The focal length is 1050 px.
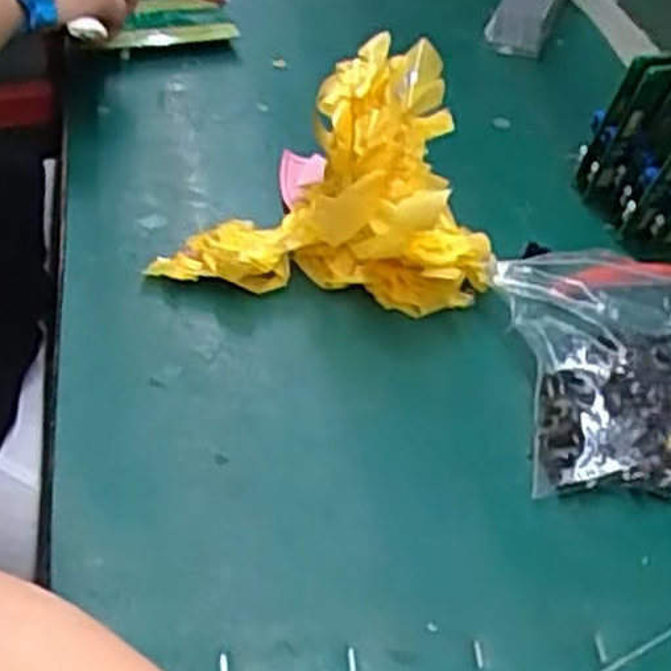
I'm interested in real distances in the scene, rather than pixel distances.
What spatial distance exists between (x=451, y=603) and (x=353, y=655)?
0.151 feet

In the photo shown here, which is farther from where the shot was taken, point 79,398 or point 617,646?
point 79,398

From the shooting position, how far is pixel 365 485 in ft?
1.46

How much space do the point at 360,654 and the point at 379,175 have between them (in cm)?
22.8

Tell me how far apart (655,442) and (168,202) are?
0.29 m

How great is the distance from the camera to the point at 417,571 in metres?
0.41

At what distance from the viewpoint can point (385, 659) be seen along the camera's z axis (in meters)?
0.38

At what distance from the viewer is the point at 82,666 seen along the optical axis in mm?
310

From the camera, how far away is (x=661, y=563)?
42.1cm

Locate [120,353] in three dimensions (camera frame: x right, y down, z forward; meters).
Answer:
(-0.099, 0.009, 0.488)

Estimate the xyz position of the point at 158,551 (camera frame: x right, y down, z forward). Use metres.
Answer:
(-0.067, 0.083, 0.404)

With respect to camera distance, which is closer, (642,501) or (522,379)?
(642,501)

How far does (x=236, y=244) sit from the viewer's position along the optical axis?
0.53m

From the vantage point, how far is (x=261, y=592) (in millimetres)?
397

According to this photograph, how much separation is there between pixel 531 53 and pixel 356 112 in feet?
0.99

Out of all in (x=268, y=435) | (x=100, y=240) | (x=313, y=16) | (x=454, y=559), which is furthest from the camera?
(x=313, y=16)

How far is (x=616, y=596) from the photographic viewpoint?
0.41 meters

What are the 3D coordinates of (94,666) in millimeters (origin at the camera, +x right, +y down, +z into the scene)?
(-71, 97, 310)

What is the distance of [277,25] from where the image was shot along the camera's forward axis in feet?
2.56

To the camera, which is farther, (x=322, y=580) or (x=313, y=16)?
(x=313, y=16)

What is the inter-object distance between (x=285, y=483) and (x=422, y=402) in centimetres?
7.9

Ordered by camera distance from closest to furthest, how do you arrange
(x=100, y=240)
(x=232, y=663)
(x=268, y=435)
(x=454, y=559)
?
1. (x=232, y=663)
2. (x=454, y=559)
3. (x=268, y=435)
4. (x=100, y=240)
